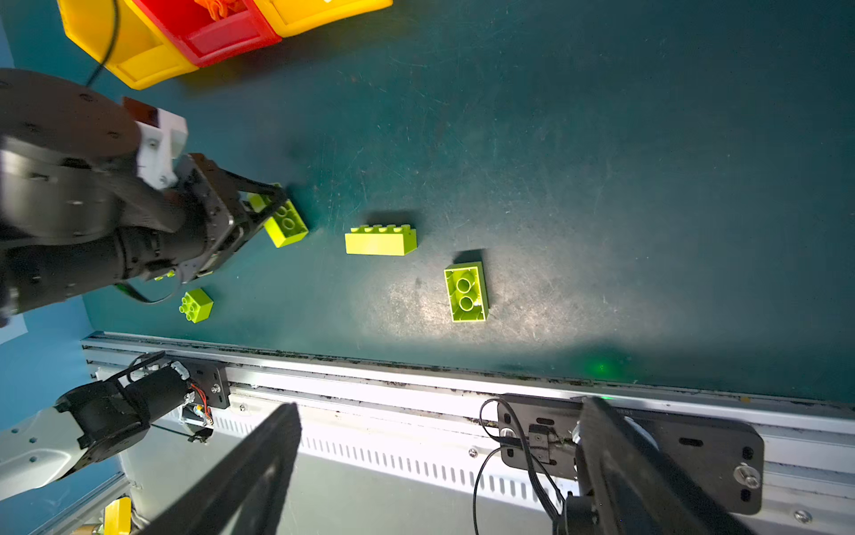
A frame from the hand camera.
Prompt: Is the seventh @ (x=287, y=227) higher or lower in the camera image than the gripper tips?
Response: Higher.

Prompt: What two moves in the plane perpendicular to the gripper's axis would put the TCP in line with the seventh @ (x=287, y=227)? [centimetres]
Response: Left 15.6 cm, down 4.5 cm.

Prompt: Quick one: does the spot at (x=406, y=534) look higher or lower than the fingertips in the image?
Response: Lower.

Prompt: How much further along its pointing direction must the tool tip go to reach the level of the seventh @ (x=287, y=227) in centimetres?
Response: Approx. 25.0 cm.

